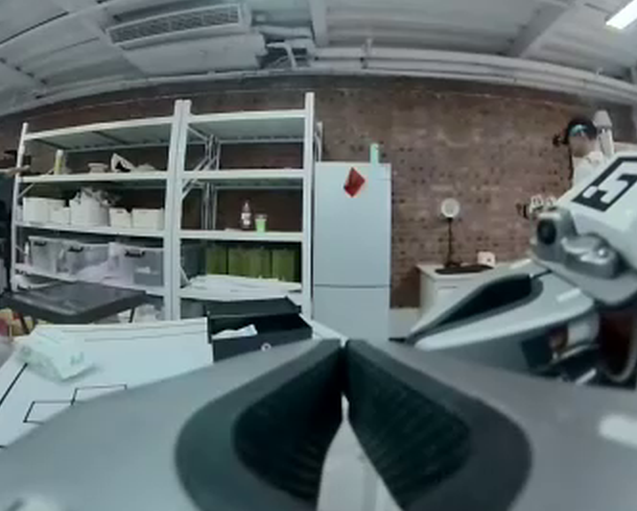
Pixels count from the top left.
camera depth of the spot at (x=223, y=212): 263 cm
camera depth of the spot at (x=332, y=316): 206 cm
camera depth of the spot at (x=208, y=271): 231 cm
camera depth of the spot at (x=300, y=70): 232 cm
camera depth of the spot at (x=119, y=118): 270 cm
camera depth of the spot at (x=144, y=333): 77 cm
